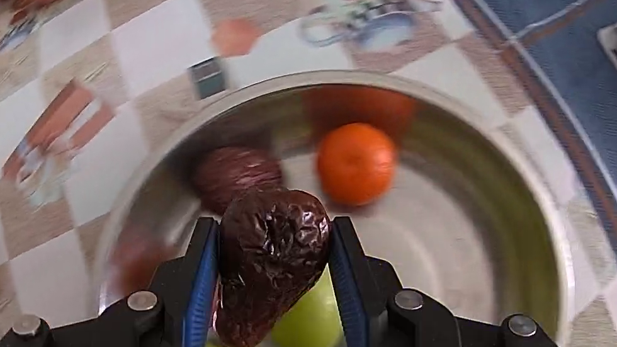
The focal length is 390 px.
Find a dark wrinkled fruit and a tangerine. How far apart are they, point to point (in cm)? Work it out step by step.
Dark wrinkled fruit: pixel (272, 252), depth: about 10.4 cm
Tangerine: pixel (357, 158), depth: about 17.3 cm
Gap in the image plane: about 4.4 cm
Depth gap = 17.3 - 10.4 = 6.9 cm
Distance = sqrt(gap in the image plane^2 + depth gap^2) = sqrt(4.4^2 + 6.9^2) = 8.2 cm
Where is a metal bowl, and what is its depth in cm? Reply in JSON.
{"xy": [465, 223], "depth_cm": 17.9}
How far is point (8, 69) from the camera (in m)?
0.27
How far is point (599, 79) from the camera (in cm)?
19.5
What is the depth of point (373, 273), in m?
0.09
